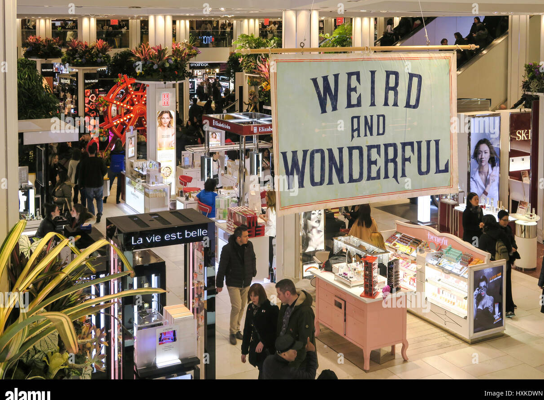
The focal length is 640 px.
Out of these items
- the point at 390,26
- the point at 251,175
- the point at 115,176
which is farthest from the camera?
the point at 390,26

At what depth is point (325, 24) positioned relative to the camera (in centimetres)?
2754

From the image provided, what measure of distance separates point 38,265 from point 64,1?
714cm

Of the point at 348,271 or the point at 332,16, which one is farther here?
the point at 332,16

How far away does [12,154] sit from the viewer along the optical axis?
3436mm

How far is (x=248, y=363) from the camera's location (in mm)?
6539

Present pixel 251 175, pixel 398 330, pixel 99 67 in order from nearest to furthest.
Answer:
pixel 398 330 → pixel 251 175 → pixel 99 67

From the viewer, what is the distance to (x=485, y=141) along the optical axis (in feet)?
36.5

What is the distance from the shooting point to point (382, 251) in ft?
23.2

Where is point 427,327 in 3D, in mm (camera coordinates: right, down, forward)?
(1838, 1511, 7596)

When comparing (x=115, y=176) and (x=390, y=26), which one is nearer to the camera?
(x=115, y=176)

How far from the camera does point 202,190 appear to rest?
9934 mm

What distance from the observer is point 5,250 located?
2.93 metres

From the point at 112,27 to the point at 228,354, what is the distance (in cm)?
2123

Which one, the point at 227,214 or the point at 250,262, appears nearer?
the point at 250,262

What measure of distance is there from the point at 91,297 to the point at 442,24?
56.8 ft

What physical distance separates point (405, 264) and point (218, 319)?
245 cm

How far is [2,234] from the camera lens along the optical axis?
344 centimetres

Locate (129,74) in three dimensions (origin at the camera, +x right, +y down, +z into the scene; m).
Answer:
(-4.22, -3.73, 19.11)

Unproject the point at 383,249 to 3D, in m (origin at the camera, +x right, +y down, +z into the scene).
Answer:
(1.28, 0.57, 7.38)

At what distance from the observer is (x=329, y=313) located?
7.18 metres

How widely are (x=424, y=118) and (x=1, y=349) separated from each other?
2.70 meters
